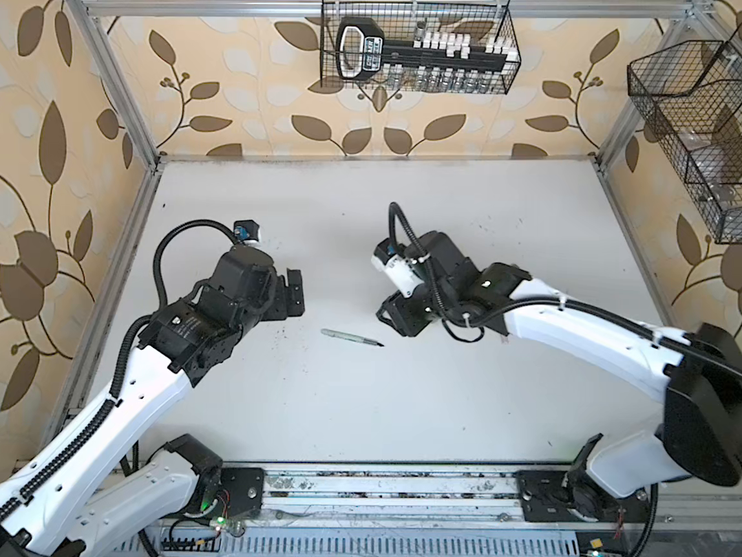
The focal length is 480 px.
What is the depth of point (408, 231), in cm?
62.7
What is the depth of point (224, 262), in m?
0.555
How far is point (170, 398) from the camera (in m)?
0.490
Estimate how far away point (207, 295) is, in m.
0.565
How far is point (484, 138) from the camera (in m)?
1.211
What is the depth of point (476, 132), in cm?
119.3
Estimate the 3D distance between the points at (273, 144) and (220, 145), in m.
0.134
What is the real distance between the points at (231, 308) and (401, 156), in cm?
79.4
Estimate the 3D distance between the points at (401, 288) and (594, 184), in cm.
71.5
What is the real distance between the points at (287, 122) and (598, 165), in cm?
80.9
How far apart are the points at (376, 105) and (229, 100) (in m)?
0.349
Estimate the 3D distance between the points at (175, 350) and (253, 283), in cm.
11.3
